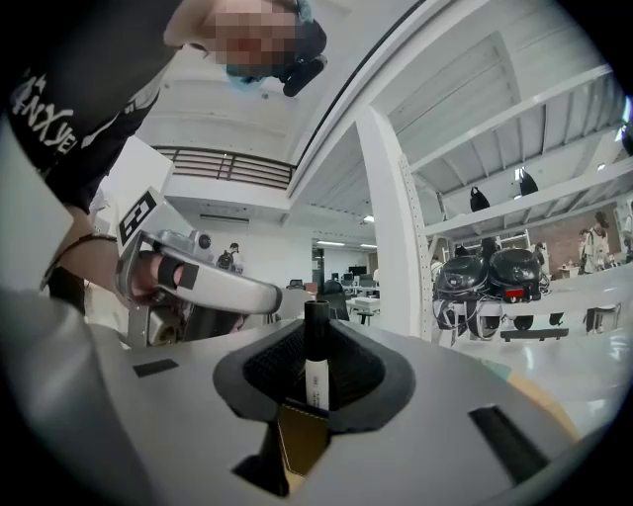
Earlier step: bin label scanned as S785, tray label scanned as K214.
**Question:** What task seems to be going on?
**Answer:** Handling a black-and-white cylindrical object with a gripper

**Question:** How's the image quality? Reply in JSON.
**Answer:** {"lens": "fisheye", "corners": "dark", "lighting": "bright indoor", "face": "pixelated"}

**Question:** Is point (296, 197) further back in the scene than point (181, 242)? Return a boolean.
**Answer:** True

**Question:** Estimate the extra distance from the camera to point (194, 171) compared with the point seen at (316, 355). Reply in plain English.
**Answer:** Point (194, 171) is farther from the camera than the point seen at (316, 355) by 2.34 m.

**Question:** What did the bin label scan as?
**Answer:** The bin label scanned as S785.

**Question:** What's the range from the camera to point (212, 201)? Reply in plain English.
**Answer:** Seen from the camera, point (212, 201) lies at a depth of 2.55 m.

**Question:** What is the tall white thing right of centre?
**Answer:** It is a white structural column holding up the beams.

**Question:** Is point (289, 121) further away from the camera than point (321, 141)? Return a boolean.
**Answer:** True

